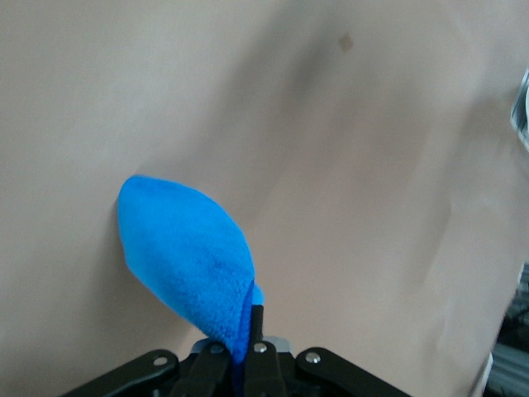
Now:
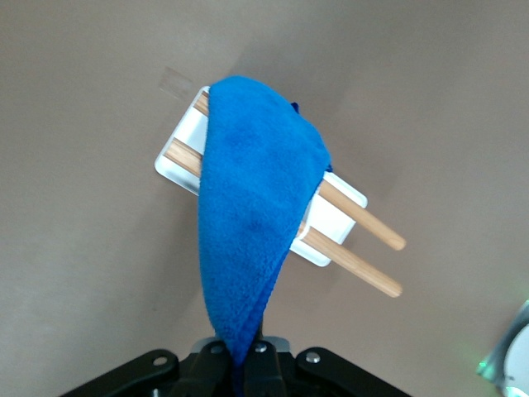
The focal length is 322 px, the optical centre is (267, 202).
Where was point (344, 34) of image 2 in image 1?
[121, 309]
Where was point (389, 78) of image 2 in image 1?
[177, 337]
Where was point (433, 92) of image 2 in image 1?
hidden
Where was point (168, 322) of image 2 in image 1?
out of view
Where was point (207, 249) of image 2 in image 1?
moved
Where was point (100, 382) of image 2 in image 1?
on the gripper
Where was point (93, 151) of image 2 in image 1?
out of view
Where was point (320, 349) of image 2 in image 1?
on the gripper
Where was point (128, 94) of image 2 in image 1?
out of view
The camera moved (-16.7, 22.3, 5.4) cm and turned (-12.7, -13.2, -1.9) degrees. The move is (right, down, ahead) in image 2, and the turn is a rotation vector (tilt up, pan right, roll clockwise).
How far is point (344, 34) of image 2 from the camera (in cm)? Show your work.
In image 1: (121, 309)
Lens distortion: small
Corrected for the turn = (121, 309) rotated by (12.7, 13.2, 1.9) degrees = (206, 226)
Parallax in y = 226 - 34 = 192 px
Pixels from centre = 226 - 202 = 24 px
Depth = (focal length * move down - pixels from centre * move ahead) / parallax = (322 * 22.3 - 24 * 5.4) / 192 = (7180.6 - 129.6) / 192 = 7051 / 192 = 36.7 cm
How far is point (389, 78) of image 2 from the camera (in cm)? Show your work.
In image 1: (177, 337)
Lens distortion: small
Corrected for the turn = (177, 337) rotated by (12.7, 13.2, 1.9) degrees = (254, 254)
Parallax in y = 254 - 78 = 176 px
Pixels from centre = 254 - 202 = 52 px
Depth = (focal length * move down - pixels from centre * move ahead) / parallax = (322 * 22.3 - 52 * 5.4) / 176 = (7180.6 - 280.8) / 176 = 6899.8 / 176 = 39.2 cm
